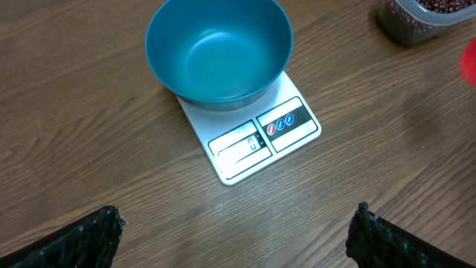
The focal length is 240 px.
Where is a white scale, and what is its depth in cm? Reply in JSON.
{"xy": [250, 135], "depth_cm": 31.9}
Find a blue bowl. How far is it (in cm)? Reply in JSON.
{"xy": [219, 41], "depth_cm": 34.4}
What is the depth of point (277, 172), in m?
0.32
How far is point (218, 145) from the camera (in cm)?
31.4
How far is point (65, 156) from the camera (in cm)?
33.4
